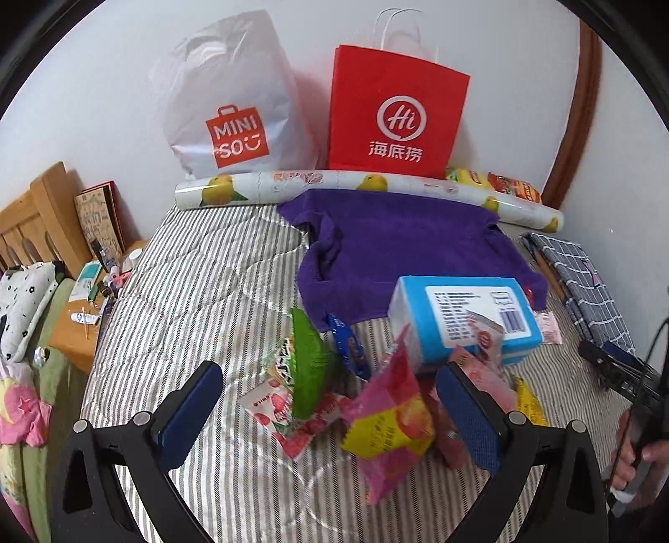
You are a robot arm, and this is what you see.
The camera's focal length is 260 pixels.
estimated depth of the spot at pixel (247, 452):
17 cm
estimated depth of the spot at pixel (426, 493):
15 cm
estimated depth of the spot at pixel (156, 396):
19 cm
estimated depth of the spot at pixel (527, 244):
40 cm
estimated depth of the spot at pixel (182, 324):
24 cm
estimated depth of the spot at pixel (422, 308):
21 cm
